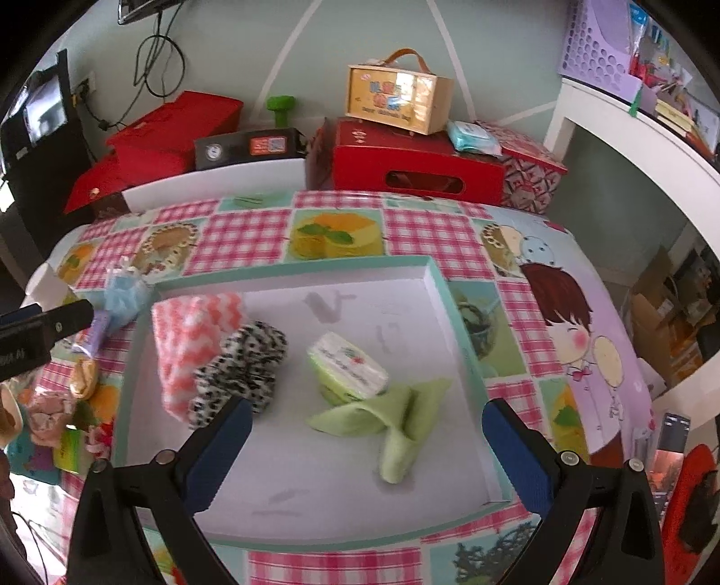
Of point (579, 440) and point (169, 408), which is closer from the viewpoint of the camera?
point (169, 408)

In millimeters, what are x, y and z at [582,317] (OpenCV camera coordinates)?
(268, -1, 264)

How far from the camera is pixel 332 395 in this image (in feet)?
0.583

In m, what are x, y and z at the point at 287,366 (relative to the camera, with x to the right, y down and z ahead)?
(-0.063, 0.040, 0.218)

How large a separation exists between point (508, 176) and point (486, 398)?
0.532 m

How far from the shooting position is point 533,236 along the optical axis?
348mm

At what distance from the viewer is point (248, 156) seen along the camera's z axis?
14.67 inches

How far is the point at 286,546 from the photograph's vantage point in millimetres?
125

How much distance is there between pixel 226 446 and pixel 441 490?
15.8 cm

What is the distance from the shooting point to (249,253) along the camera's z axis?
0.296 metres

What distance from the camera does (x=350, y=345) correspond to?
16.0 cm

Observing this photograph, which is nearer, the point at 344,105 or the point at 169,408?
the point at 169,408

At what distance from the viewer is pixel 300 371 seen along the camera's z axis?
0.711 ft

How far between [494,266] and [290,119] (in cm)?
61.2

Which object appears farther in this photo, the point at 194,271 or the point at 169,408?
the point at 194,271

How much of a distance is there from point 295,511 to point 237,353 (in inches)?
4.62

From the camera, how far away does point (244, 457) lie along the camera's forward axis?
17.2 centimetres
